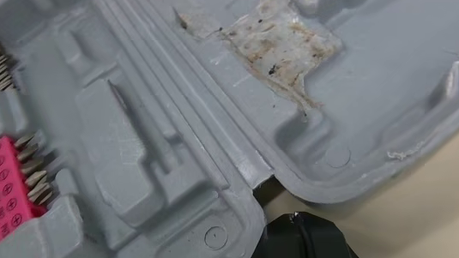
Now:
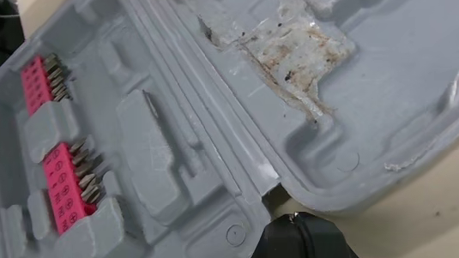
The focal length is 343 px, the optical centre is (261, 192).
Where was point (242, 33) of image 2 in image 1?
[219, 29]
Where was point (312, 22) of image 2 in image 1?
[296, 18]
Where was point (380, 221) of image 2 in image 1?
[375, 217]
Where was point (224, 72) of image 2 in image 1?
[204, 62]
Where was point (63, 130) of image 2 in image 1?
[6, 122]
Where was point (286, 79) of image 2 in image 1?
[271, 73]
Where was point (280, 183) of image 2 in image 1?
[273, 175]
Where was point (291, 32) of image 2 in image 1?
[274, 27]
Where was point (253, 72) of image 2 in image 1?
[237, 62]
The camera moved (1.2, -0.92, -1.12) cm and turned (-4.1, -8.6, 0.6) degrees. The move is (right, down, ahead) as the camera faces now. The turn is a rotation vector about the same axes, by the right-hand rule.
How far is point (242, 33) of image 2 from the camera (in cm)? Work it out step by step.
Match in image 1: (219, 29)
Lens distortion: small
Corrected for the turn = (219, 29) rotated by (4.1, 8.6, -0.6) degrees = (268, -1)
Disparity in y = -1 - 33 = -34 px
Pixels from centre = -1 - 192 = -193 px
Depth = (focal length · move down - pixels from centre · move ahead) / disparity = (343 · (-0.92) - (-193) · (-1.12)) / (-34) = (-315.56 - 216.16) / (-34) = -531.72 / (-34) = 15.6 cm
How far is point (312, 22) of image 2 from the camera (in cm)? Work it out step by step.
Match in image 1: (296, 18)
Lens distortion: small
Corrected for the turn = (296, 18) rotated by (4.1, 8.6, -0.6) degrees = (350, -20)
Disparity in y = -20 - 22 = -42 px
Pixels from centre = -20 - 192 = -212 px
Depth = (focal length · move down - pixels from centre · move ahead) / disparity = (343 · (-0.92) - (-212) · (-1.12)) / (-42) = (-315.56 - 237.44) / (-42) = -553 / (-42) = 13.2 cm
